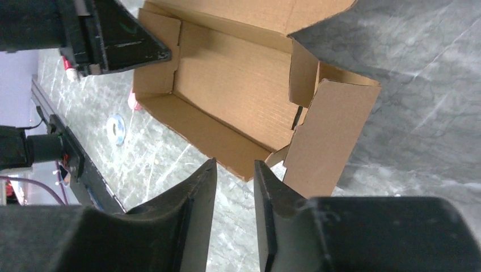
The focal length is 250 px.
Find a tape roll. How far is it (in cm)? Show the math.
Pixel: (115, 124)
Endpoints: (113, 115), (118, 145)
Size in pixels = √((118 - 113)² + (145 - 115)²) = 30 px
Real size ≈ 5.2 cm
Distance from the camera = focal length × real size / size in pixels = 250 × 5.2 / 30 = 43.3 cm
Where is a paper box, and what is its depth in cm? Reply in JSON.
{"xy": [229, 94], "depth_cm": 25.4}
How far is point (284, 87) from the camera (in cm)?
21.3
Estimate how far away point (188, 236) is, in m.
0.081
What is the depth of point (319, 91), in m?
0.132
